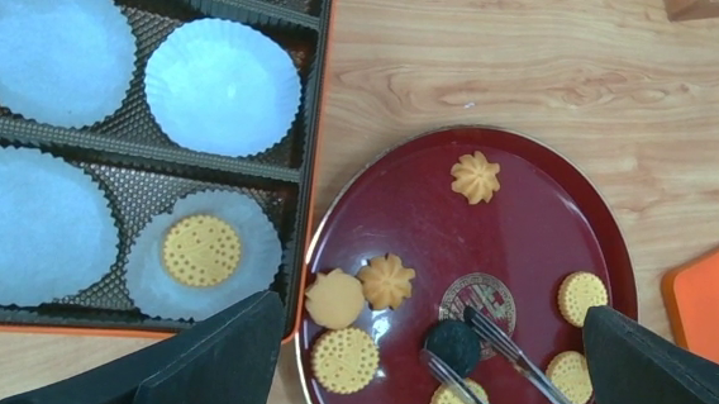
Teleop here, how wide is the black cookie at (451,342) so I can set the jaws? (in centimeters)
Approximately 3.2 centimeters.
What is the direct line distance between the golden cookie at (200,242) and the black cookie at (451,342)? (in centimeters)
Approximately 19.5 centimeters.
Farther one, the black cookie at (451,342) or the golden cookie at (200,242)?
The black cookie.
